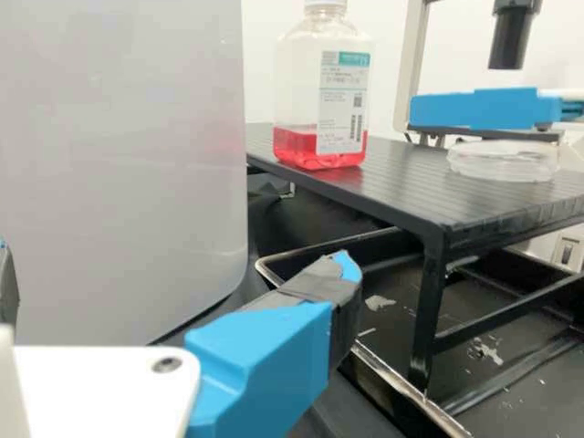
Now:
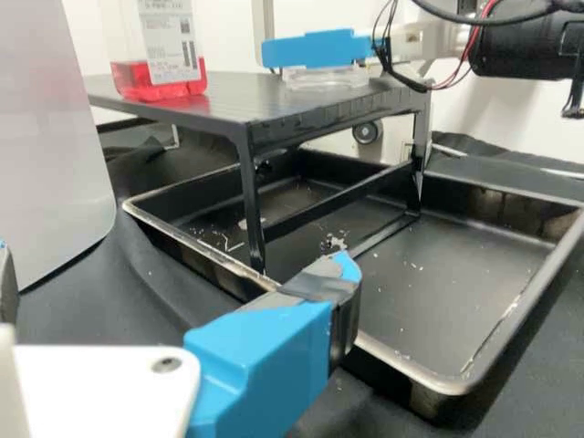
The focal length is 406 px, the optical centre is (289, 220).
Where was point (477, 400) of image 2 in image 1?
out of view
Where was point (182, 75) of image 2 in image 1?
[344, 147]
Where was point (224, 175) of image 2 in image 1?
[354, 244]
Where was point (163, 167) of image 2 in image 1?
[283, 220]
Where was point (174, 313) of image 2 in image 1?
[315, 416]
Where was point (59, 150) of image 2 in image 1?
[214, 206]
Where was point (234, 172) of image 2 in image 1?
[364, 241]
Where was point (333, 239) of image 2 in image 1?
[484, 347]
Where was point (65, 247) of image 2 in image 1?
[198, 301]
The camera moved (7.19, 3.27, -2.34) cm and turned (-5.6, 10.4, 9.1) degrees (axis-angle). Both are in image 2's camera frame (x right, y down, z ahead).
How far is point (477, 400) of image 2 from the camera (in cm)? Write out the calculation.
Same point in image 1: out of view, so can't triangulate
Estimated depth: about 25.1 cm
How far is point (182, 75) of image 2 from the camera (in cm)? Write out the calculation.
Same point in image 1: (344, 147)
Lens distortion: small
Without the rotation = (344, 147) rotated by (5.6, -10.4, -9.1) degrees = (255, 104)
Disparity in x = 255 - 182 = 73 px
Pixels from centre = 255 - 289 = -34 px
Depth = (focal length * move right - pixels from centre * move ahead) / disparity = (406 * 7.19 - (-34) * (-2.34)) / 73 = (2919.14 - 79.56) / 73 = 2839.58 / 73 = 38.9 cm
